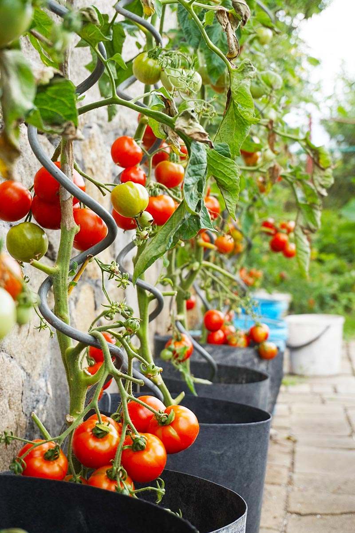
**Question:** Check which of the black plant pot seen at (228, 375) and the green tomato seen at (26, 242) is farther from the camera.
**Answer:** the black plant pot

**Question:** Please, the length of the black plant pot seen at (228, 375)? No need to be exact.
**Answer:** 0.3 meters

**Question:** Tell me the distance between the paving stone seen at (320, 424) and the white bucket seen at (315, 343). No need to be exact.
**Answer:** 0.9 meters

